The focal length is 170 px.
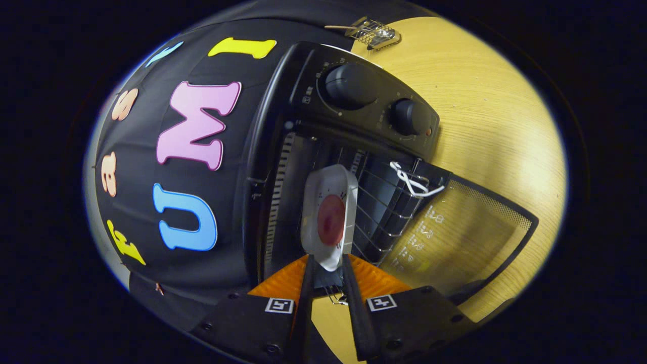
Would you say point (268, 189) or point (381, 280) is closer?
point (381, 280)

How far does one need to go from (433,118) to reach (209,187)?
0.665 metres

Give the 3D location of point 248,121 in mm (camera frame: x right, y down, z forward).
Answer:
(-277, -270, 486)

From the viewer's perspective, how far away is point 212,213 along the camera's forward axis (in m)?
0.525

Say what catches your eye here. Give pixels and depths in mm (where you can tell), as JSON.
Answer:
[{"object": "open toaster oven", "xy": [354, 131], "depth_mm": 113}, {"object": "wire rack", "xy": [384, 212]}, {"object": "white plate", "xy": [328, 212]}]

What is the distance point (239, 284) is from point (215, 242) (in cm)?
33.8

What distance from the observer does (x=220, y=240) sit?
563 mm

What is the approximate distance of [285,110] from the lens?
9.2 cm

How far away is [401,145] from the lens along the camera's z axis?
0.440 feet

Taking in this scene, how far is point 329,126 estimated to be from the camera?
105 mm

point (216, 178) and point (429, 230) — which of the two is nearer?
point (429, 230)

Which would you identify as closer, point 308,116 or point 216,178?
point 308,116

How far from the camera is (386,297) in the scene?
6.4 centimetres

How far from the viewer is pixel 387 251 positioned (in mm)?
180

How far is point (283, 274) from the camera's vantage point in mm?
105

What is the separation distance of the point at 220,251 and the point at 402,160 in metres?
0.778

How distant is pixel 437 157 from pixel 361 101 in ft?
0.473

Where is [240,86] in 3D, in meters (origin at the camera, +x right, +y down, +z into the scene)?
(-0.316, -0.425, 0.422)
